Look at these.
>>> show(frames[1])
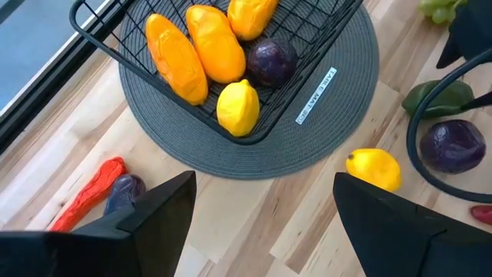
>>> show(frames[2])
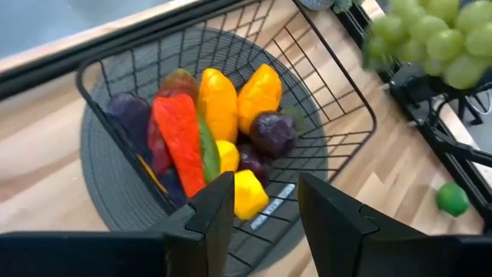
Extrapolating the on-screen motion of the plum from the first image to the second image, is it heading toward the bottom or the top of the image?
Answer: The bottom.
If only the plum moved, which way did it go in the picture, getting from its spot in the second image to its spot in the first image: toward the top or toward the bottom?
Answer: Toward the top.
